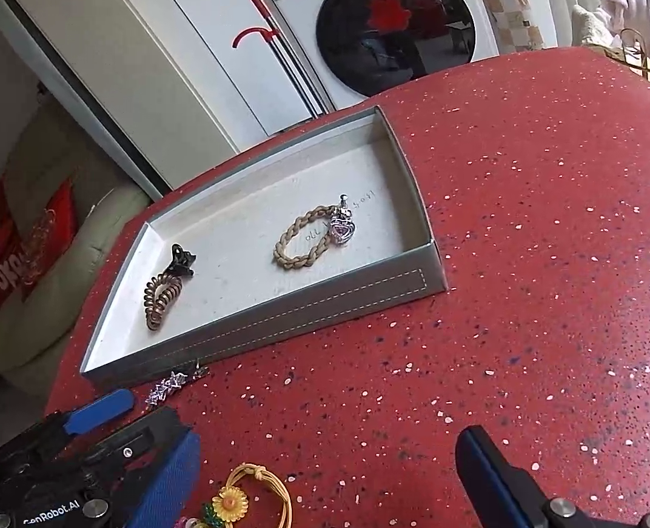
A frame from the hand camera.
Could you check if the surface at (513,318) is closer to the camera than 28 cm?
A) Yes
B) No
A
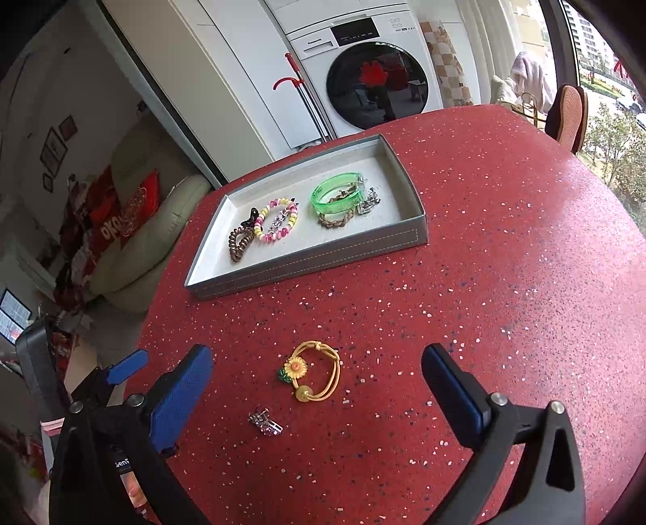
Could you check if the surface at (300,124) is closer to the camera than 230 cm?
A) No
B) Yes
B
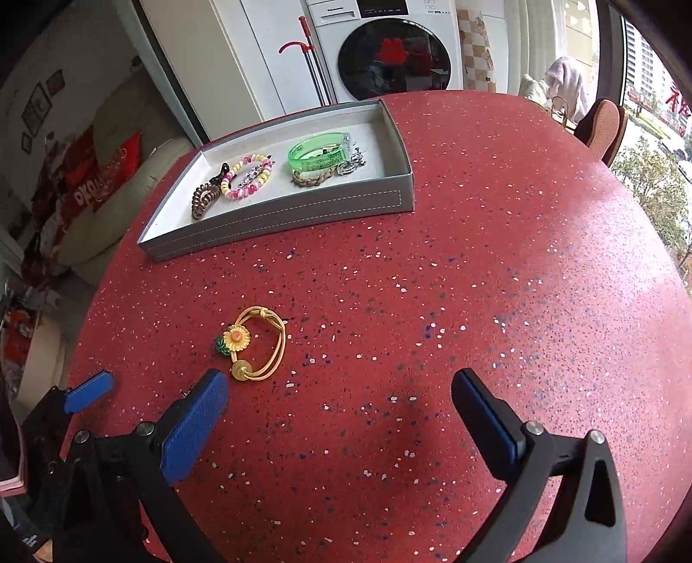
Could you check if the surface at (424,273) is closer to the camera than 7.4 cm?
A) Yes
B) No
B
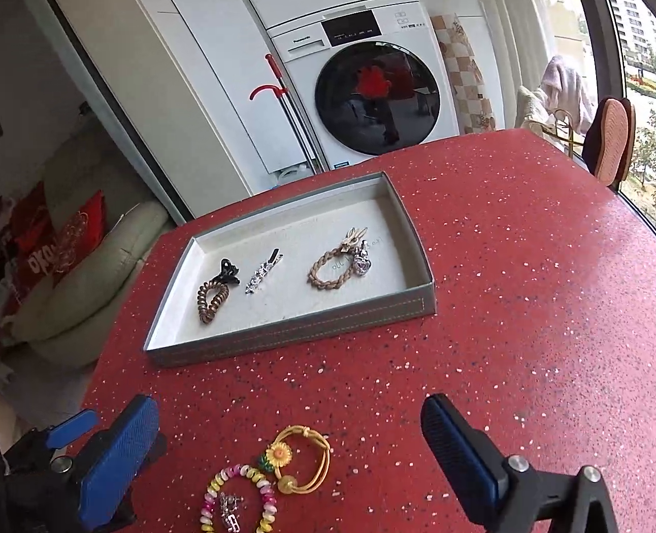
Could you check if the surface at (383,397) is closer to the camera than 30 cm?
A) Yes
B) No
A
